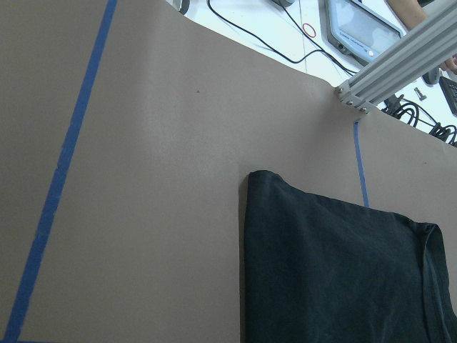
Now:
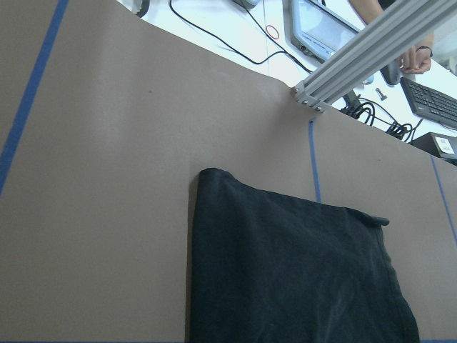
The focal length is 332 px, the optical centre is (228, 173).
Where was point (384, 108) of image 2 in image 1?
[424, 109]
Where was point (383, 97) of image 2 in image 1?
[422, 97]
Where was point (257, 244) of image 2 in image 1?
[309, 250]
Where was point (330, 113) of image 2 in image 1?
[375, 113]
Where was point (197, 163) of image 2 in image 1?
[245, 164]
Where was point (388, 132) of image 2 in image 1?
[431, 134]
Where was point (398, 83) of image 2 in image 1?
[437, 82]
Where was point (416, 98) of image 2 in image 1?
[455, 98]
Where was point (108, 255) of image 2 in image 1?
[163, 258]
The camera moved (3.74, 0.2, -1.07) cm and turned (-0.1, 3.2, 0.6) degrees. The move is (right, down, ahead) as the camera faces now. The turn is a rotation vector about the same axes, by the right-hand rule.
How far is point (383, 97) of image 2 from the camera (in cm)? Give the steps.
Match in image 1: (422, 97)
Lens distortion: small
Corrected for the turn = (422, 97) rotated by (0.1, -3.2, -0.6) degrees = (397, 97)
Parallax in x = 397 - 383 = 14 px
Pixels from centre = 397 - 228 = 169 px
Depth = (focal length * move right - pixels from centre * move ahead) / parallax = (332 * 3.74 - 169 * (-1.07)) / 14 = (1241.68 - (-180.83)) / 14 = 1422.51 / 14 = 101.6 cm
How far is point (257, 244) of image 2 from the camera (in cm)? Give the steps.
Match in image 1: (309, 250)
Lens distortion: small
Corrected for the turn = (309, 250) rotated by (0.1, -3.2, -0.6) degrees = (290, 248)
Parallax in x = 290 - 257 = 33 px
Pixels from centre = 290 - 228 = 62 px
Depth = (focal length * move right - pixels from centre * move ahead) / parallax = (332 * 3.74 - 62 * (-1.07)) / 33 = (1241.68 - (-66.34)) / 33 = 1308.02 / 33 = 39.6 cm
